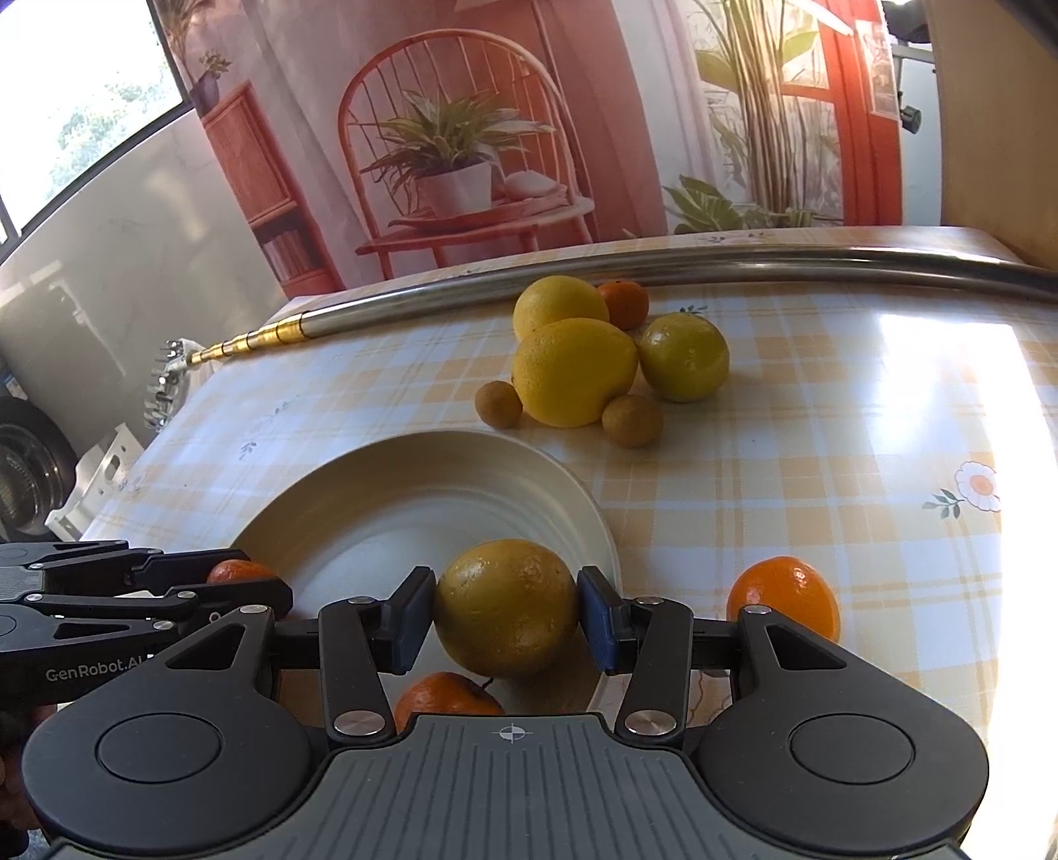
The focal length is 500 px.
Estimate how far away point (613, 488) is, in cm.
23.0
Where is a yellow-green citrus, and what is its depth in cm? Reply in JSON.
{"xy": [506, 608], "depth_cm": 11.9}
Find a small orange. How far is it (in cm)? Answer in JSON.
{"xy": [622, 303], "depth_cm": 31.3}
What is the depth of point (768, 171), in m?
0.576
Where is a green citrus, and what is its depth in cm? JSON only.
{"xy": [685, 358], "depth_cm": 23.9}
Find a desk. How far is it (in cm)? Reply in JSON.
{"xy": [825, 430], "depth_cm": 21.2}
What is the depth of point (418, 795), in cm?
4.5
